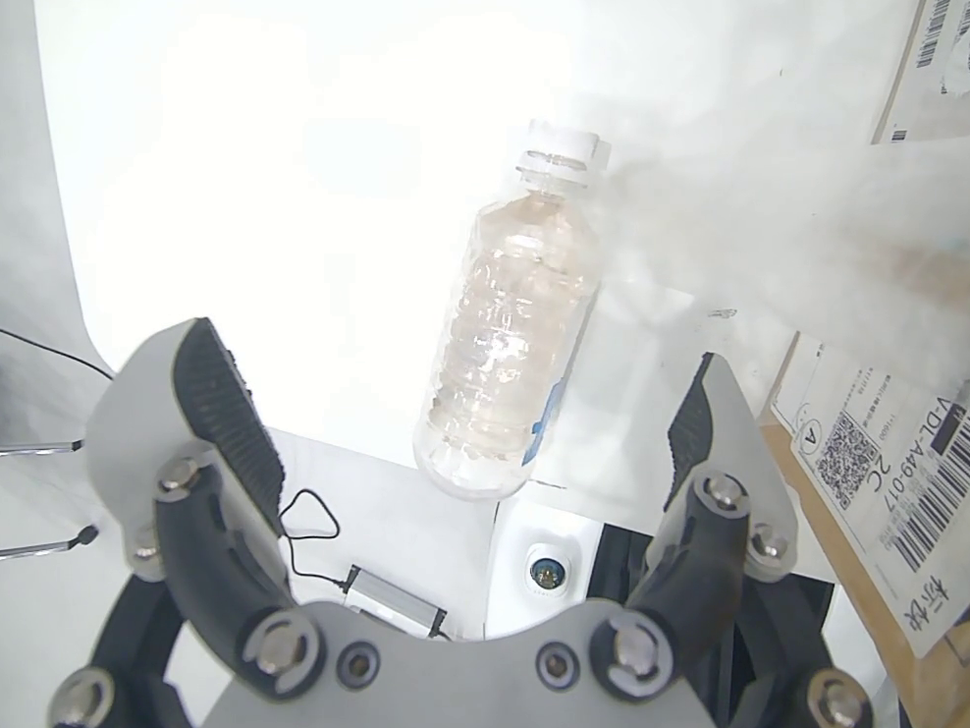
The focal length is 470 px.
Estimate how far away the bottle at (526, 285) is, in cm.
21.2
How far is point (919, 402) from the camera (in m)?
0.136
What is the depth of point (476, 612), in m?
1.235
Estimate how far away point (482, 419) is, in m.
0.219
